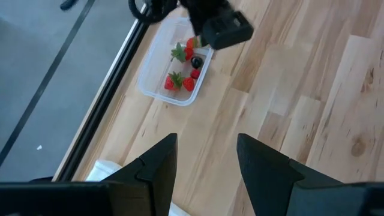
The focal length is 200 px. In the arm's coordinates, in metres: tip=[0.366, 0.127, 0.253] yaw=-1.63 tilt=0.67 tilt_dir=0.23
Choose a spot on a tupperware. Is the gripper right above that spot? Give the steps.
Tupperware: pixel (157, 84)
Where the gripper would land: (230, 159)
Offset right in the image ≈ -0.148 m
Offset up in the image ≈ 0.160 m
Image right, in the arm's axes = (cos(yaw), sin(yaw)) = (cos(-1.63), sin(-1.63)) = (-0.059, -0.998)
Image up, in the arm's axes = (-sin(yaw), cos(yaw)) = (0.998, -0.059)
Move = offset right * image right + offset up * image up = -0.148 * (-0.059, -0.998) + 0.160 * (0.998, -0.059) = (0.168, 0.138) m
Goal = tip + move = (0.366, 0.127) + (0.168, 0.138) = (0.534, 0.265) m
Length of the move = sqrt(0.168^2 + 0.138^2) = 0.217 m
Lined up (within 0.02 m)? 0.217 >= 0.02, so no
